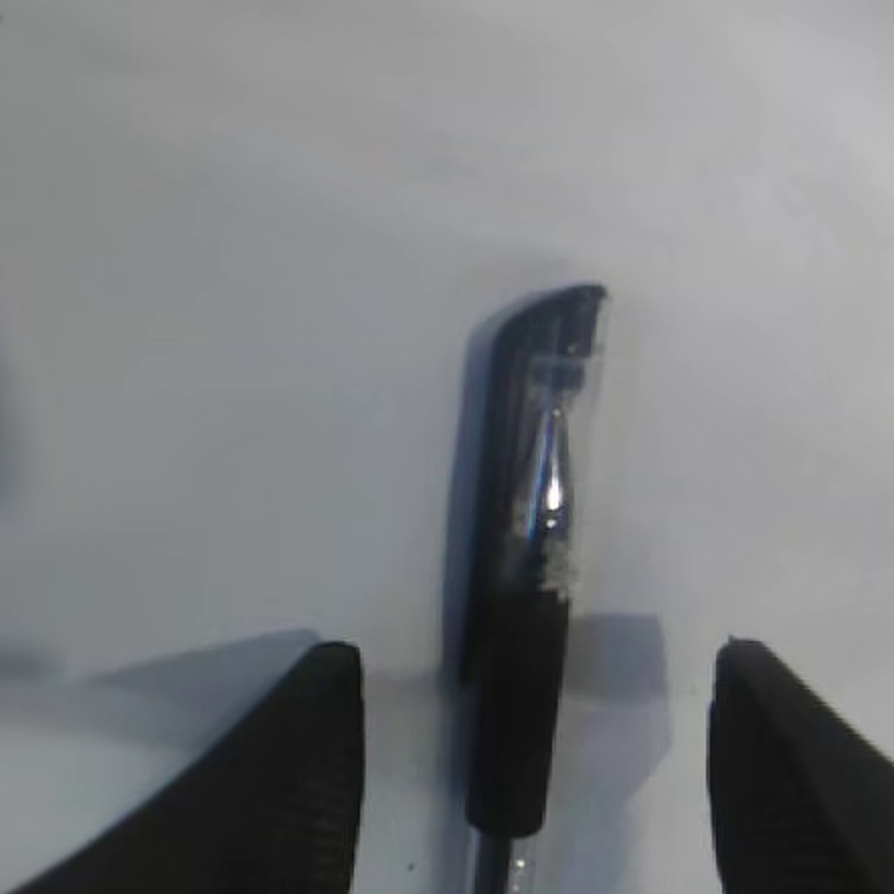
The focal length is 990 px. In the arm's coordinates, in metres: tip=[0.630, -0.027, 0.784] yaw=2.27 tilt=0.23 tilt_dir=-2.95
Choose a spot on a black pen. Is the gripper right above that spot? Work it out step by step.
Black pen: pixel (530, 587)
Spot straight below the gripper: (539, 711)
Offset right in the picture ~ -0.001 m
Offset up in the picture ~ 0.015 m
Picture right, in the arm's axes = (cos(yaw), sin(yaw)) = (cos(2.27), sin(2.27)) = (-0.644, 0.765)
Picture up, in the arm's axes = (-sin(yaw), cos(yaw)) = (-0.765, -0.644)
Move = offset right * picture right + offset up * picture up = -0.001 * (-0.644, 0.765) + 0.015 * (-0.765, -0.644) = (-0.011, -0.010) m
New position = tip + move = (0.630, -0.027) + (-0.011, -0.010) = (0.619, -0.037) m
Distance to move = sqrt((-0.011)**2 + (-0.010)**2) = 0.015 m
Lined up (within 0.02 m)? 0.015 < 0.02, so yes
